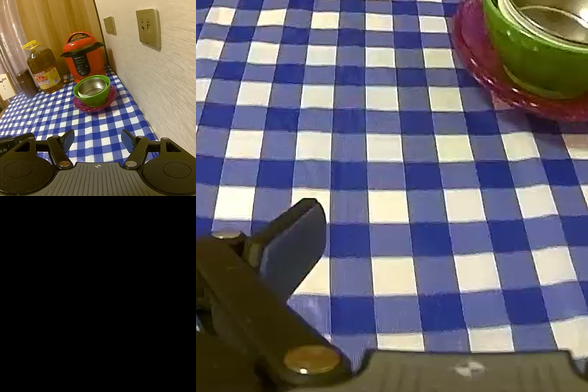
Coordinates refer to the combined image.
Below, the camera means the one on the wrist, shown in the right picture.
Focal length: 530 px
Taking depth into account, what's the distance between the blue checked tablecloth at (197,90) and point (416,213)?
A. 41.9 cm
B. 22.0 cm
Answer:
B. 22.0 cm
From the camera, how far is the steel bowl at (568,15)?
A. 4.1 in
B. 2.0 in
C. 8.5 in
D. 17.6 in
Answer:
D. 17.6 in
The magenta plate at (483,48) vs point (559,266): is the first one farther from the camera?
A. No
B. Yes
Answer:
B. Yes
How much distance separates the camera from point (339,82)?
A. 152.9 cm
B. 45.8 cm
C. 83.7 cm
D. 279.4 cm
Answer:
B. 45.8 cm
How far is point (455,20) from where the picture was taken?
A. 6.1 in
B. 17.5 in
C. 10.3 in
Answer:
B. 17.5 in
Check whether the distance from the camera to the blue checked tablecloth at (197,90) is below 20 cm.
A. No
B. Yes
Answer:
A. No
